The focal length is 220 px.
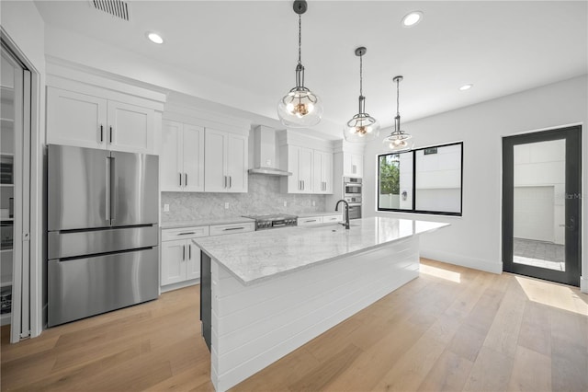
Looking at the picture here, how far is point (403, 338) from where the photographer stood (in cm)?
200

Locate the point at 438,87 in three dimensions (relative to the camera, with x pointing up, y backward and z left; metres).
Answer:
(1.61, -3.28, -2.16)

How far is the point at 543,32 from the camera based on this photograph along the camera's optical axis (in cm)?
218

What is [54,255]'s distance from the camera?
83.7 inches

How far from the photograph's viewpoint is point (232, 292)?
1418 millimetres

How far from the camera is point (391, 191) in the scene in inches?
206

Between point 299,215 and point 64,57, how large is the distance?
11.9 ft

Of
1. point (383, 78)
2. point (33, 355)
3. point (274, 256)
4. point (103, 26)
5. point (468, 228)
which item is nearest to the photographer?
point (274, 256)

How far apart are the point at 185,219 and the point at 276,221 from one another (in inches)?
57.9

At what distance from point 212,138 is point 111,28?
162 centimetres

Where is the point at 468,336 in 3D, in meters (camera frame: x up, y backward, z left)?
(-1.29, -2.03, -1.60)

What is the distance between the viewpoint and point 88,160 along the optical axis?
2270mm

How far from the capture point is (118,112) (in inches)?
99.3

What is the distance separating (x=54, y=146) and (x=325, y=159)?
4321 millimetres

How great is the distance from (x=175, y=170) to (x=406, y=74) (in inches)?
137

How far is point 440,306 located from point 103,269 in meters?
3.79

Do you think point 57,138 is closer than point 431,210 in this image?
Yes

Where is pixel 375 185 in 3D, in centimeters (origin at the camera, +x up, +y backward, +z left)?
(26, -535, -198)

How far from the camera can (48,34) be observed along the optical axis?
83.7 inches

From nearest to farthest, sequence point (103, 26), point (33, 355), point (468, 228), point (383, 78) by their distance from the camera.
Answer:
point (33, 355)
point (103, 26)
point (383, 78)
point (468, 228)

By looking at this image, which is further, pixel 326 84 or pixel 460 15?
pixel 326 84

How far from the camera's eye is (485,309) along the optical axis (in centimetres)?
250

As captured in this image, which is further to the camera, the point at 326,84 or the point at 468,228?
the point at 468,228
